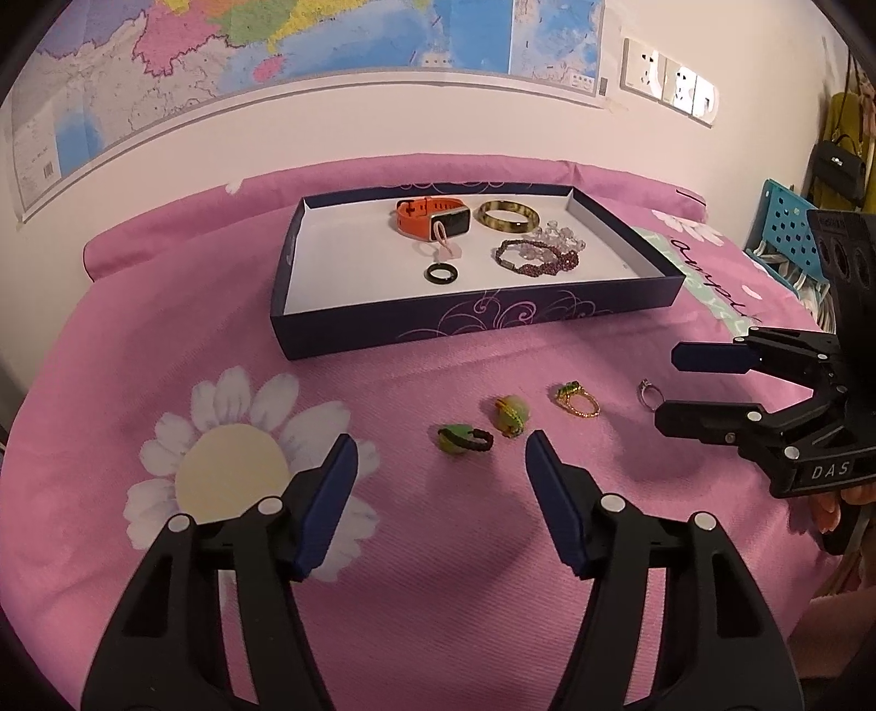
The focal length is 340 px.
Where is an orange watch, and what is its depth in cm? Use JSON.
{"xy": [432, 214], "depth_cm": 25.7}
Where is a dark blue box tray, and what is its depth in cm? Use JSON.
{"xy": [482, 323], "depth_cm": 19.7}
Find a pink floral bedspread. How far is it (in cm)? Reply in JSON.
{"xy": [382, 547], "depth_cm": 11.4}
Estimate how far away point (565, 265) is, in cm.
25.5
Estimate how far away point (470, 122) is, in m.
0.340
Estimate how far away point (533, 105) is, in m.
0.333
